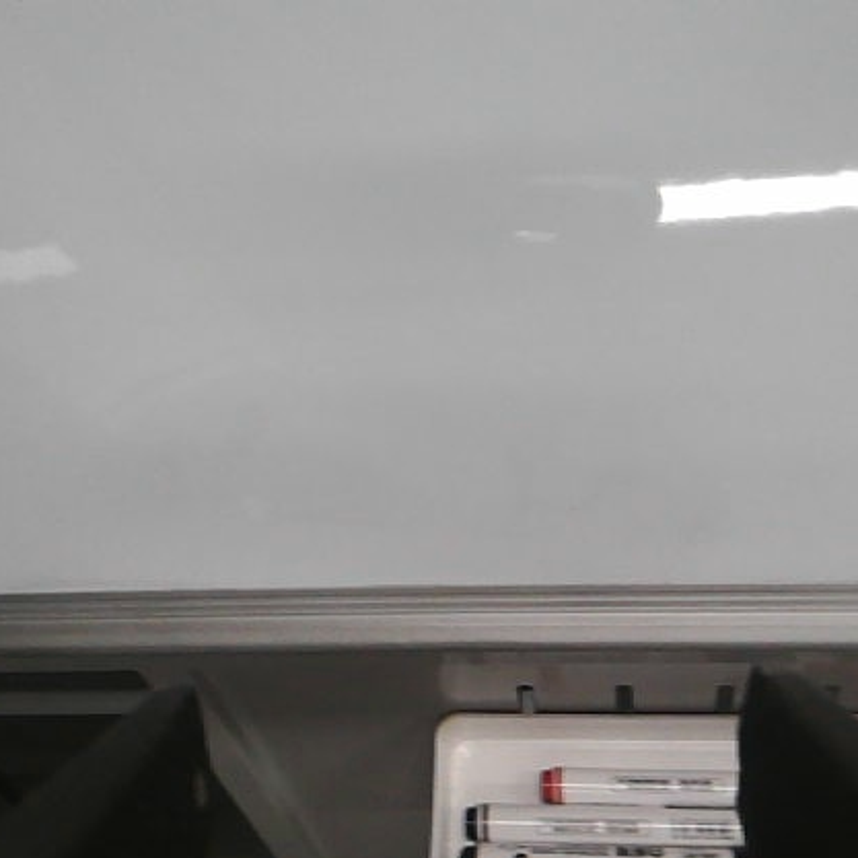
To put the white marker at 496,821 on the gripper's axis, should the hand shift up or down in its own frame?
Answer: Down
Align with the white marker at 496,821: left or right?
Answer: Right
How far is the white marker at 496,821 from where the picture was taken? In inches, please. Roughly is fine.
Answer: 16 inches
